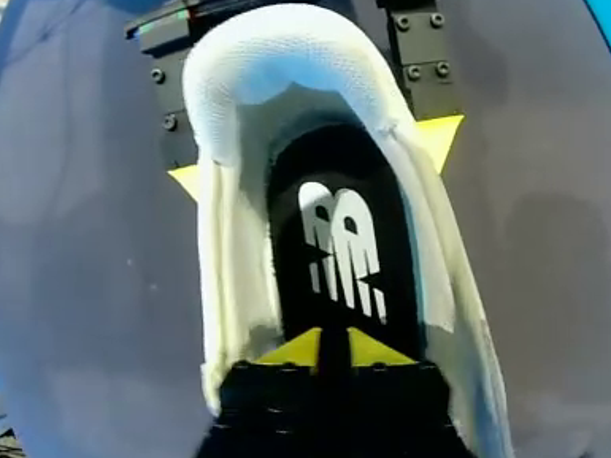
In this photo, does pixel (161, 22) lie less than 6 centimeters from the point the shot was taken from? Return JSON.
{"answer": false}
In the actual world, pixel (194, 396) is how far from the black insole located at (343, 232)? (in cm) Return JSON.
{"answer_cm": 15}
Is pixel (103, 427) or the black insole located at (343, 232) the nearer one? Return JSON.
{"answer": "black insole located at (343, 232)"}
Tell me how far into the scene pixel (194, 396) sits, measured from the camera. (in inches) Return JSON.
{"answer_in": 7}
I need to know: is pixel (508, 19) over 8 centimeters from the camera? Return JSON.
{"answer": true}
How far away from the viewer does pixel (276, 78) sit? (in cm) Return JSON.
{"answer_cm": 7}
